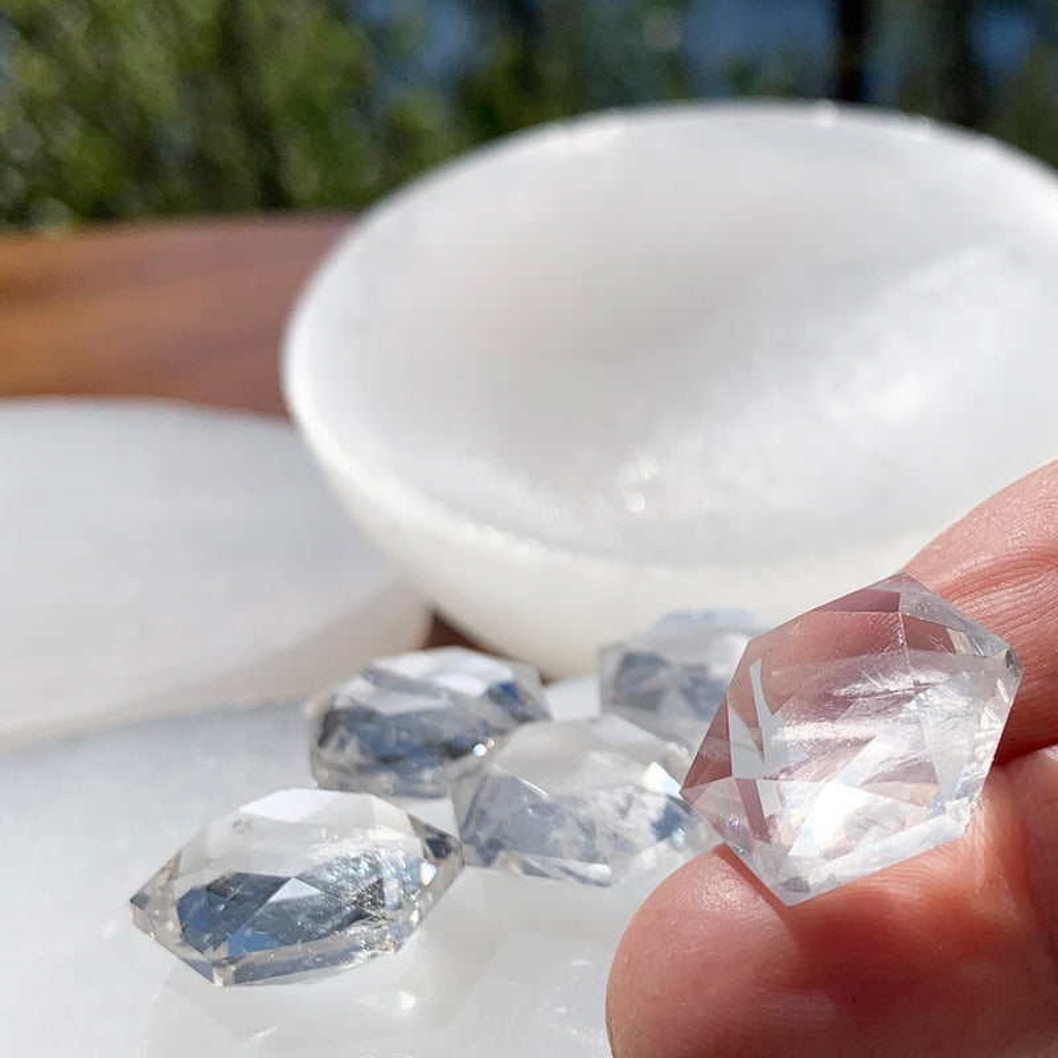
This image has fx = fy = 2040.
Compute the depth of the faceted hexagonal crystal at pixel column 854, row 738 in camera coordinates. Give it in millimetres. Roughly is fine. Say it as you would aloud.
One hundred twenty-seven millimetres.
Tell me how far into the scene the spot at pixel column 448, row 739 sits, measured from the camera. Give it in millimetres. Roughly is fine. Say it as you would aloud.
One hundred sixty-four millimetres.
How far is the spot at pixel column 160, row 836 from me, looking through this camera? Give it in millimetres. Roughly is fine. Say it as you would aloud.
One hundred sixty-six millimetres.
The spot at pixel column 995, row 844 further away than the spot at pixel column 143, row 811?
No.
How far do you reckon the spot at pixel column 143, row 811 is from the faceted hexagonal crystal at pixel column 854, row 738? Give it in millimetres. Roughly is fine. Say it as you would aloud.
Sixty-seven millimetres.
